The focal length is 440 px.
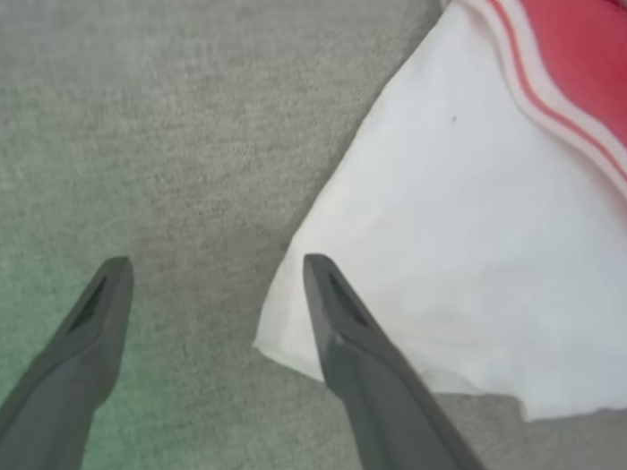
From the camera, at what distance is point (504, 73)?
143 millimetres

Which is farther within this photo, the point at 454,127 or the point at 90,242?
the point at 454,127

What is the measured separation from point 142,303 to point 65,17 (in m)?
0.083

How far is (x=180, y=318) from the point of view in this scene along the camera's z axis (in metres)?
0.114

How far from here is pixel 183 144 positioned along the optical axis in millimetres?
117

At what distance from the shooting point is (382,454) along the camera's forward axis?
0.067m

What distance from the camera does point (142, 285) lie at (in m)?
0.111

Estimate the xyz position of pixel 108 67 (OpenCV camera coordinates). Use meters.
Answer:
(-0.056, -0.046, 0.111)

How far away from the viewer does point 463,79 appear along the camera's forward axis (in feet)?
0.458

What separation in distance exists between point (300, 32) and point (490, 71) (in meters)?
0.059

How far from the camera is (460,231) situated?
134 millimetres

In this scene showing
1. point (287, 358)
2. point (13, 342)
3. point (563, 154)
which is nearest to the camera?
point (13, 342)

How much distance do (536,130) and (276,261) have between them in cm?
8.9

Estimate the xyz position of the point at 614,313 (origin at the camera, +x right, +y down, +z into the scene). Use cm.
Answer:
(8.8, 2.3, 14.9)

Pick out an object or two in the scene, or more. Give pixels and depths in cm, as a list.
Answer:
- white sleeve (477, 243): 13.6 cm

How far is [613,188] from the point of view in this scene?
15.1 centimetres

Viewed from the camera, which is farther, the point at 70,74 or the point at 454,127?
the point at 454,127

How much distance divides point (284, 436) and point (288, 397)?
1.0 centimetres
